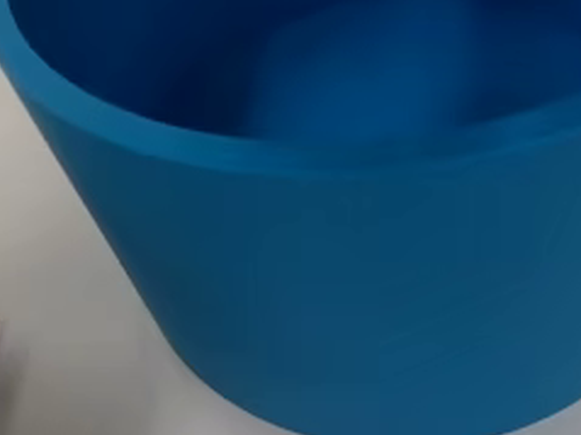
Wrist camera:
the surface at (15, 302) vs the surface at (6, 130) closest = The surface at (15, 302).
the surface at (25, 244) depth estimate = 24.3 cm.
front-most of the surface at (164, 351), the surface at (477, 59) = The surface at (164, 351).
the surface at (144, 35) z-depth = 22.1 cm.
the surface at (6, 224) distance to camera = 25.0 cm.
